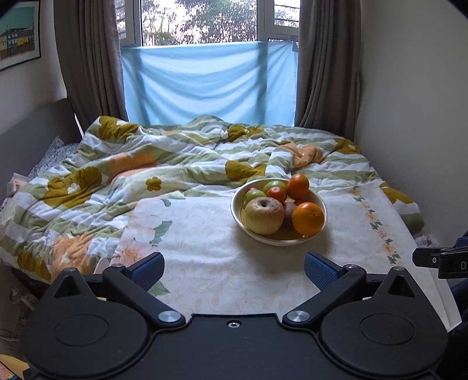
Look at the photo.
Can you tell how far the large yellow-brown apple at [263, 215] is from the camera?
35.2 cm.
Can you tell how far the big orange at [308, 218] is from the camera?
34.7 cm.
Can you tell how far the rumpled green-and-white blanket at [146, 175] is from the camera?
83.5 cm.
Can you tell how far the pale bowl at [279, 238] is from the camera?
39.3 cm.
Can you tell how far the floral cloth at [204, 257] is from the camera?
37.3 cm.
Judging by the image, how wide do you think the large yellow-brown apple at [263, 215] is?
6.7 cm.
